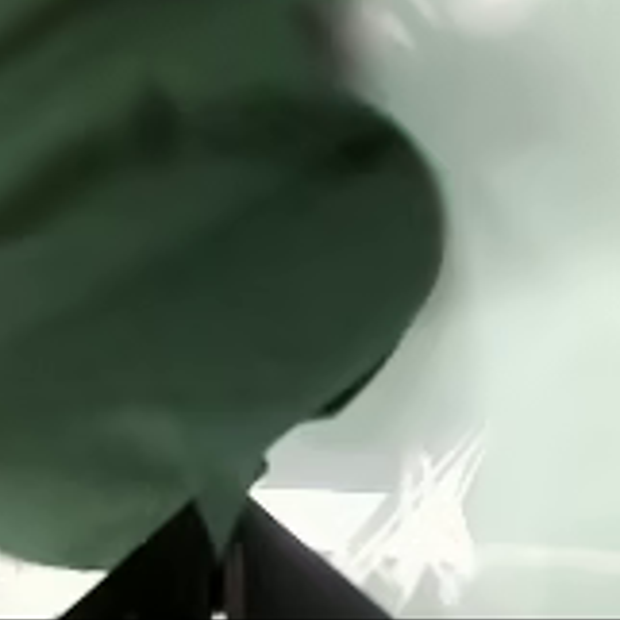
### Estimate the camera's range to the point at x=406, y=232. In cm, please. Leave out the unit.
19.5

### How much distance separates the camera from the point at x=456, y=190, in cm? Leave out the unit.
18.8

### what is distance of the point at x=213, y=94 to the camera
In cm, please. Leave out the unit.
19.5

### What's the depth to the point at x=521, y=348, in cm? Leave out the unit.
19.7

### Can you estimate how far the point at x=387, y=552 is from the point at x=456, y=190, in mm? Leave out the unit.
110

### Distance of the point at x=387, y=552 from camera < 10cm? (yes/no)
No.

